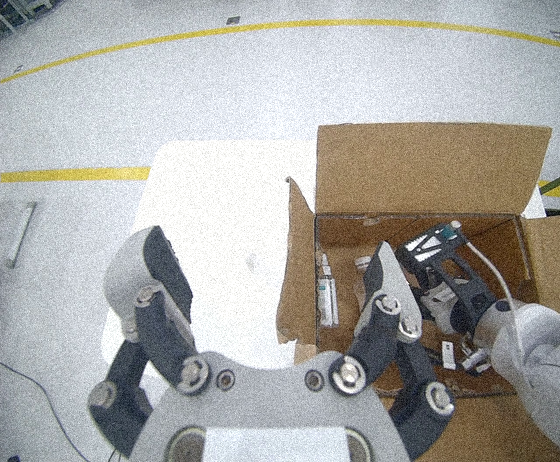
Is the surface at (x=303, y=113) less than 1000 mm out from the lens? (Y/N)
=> N
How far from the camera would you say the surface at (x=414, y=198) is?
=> Somewhere near 291 mm.
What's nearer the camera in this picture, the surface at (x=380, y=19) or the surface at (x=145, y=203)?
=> I'd say the surface at (x=145, y=203).
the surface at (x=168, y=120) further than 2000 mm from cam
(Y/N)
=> N
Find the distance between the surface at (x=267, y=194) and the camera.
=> It's 517 mm away.
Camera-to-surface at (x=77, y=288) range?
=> The camera is 1146 mm from the surface at (x=77, y=288).
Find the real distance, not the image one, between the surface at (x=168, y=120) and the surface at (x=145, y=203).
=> About 1227 mm.
